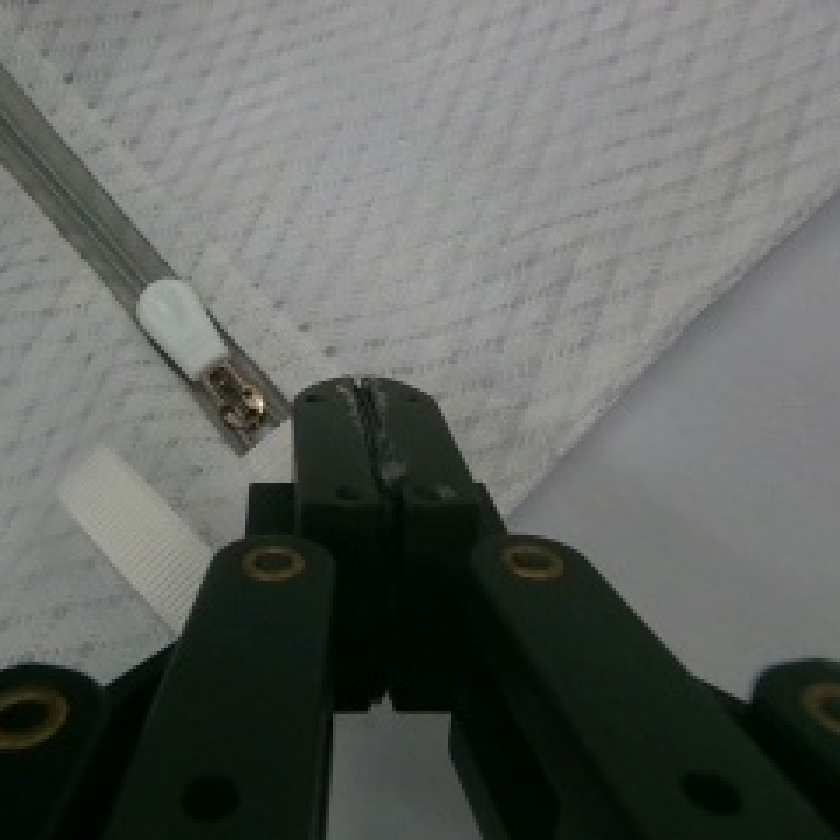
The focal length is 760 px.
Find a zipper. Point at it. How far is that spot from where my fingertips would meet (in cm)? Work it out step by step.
Where the fingertips would meet: at (373, 463), depth ≈ 11.2 cm
Zipper: at (246, 407), depth ≈ 11.0 cm
Ahead = object depth - fingertip depth = 11.0 - 11.2 = -0.2 cm
Right of the fingertips ≈ -1.8 cm
Down from the fingertips ≈ -0.8 cm
Distance = sqrt(ahead^2 + right^2 + down^2) = sqrt((-0.2)^2 + (-1.8)^2 + (-0.8)^2) = 2.0 cm
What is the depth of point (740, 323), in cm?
11.8
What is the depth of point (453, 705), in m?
0.08
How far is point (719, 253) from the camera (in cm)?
12.2
